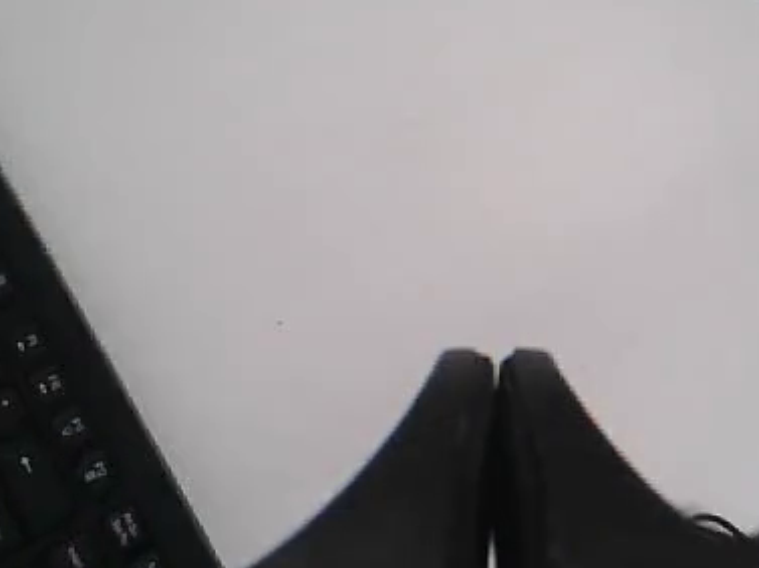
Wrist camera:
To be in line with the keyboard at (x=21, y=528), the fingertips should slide 16.3 centimetres to the left.
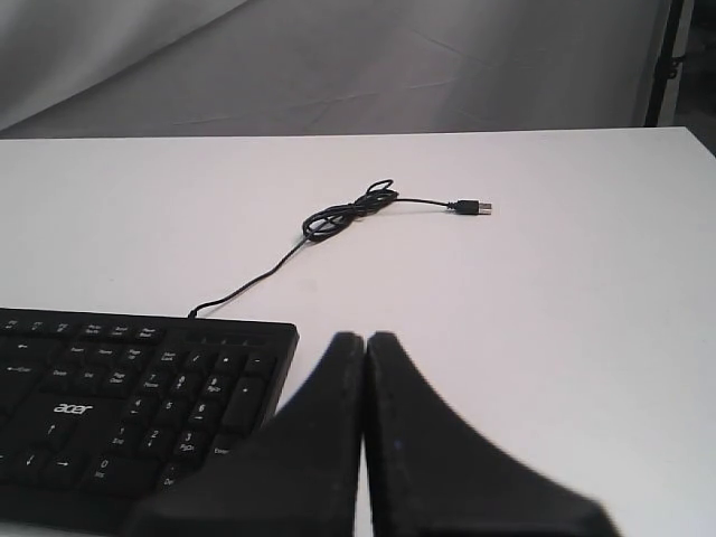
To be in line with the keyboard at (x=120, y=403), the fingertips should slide 13.5 centimetres to the left.
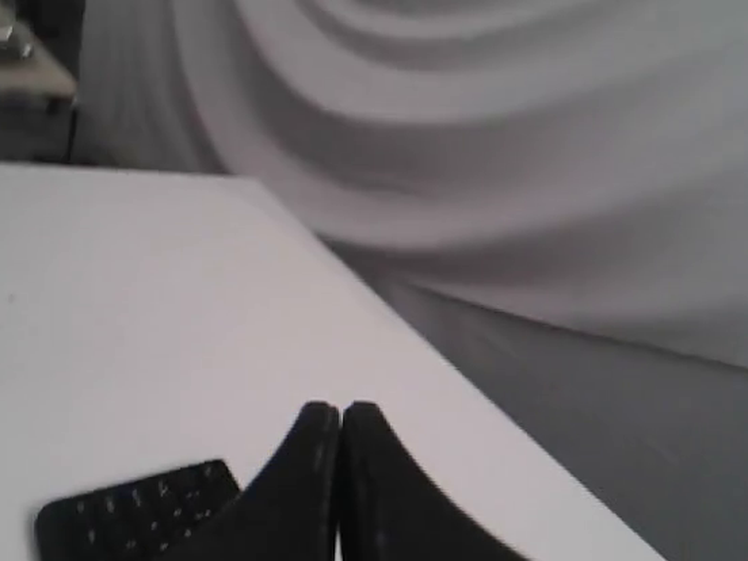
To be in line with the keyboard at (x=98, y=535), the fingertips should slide 15.3 centimetres to the left.
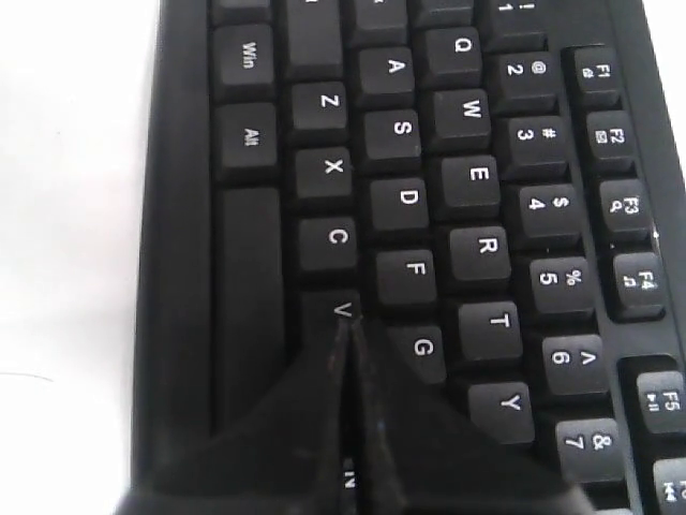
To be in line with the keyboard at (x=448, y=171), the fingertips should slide 2.6 centimetres to the right.
